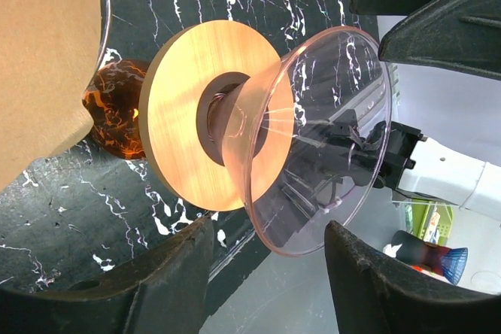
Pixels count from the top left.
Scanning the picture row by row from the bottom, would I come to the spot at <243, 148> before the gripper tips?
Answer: No.
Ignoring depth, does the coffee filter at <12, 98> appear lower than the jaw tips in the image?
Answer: No.
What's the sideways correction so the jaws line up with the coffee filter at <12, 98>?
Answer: Looks like 0.072 meters left.
